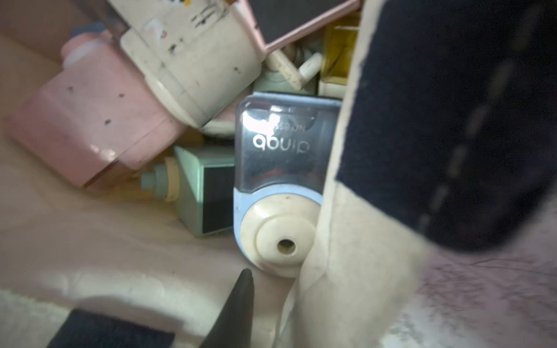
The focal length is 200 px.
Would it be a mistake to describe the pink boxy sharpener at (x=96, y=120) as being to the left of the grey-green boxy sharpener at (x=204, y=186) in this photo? No.
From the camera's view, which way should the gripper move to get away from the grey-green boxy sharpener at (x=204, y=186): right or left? Right.
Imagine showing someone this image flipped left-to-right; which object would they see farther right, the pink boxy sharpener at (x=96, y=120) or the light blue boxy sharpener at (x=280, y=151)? The pink boxy sharpener.
